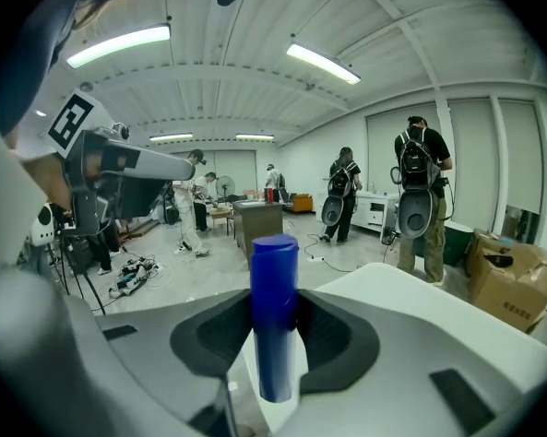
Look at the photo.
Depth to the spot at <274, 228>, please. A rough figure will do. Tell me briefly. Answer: 5 ft.
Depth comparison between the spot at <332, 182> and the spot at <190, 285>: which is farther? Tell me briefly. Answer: The more distant is the spot at <332, 182>.
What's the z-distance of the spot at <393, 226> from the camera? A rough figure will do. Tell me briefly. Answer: About 7 ft from the camera.
